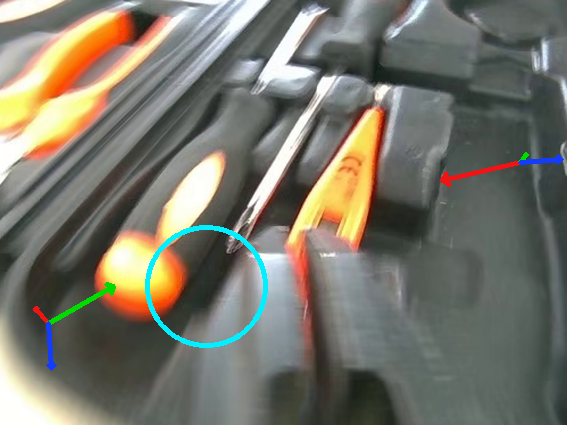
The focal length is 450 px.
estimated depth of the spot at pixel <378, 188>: 5.5 inches
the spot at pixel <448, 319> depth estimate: 4.8 inches
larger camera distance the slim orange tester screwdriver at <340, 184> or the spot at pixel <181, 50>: the spot at pixel <181, 50>
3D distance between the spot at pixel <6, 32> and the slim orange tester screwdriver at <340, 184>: 6.8 inches
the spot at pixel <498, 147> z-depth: 6.5 inches
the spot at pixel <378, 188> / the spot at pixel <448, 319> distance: 1.7 inches
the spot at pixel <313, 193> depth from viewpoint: 5.4 inches
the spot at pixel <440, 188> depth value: 6.0 inches
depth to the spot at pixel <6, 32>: 7.8 inches
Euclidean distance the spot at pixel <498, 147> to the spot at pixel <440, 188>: 1.3 inches
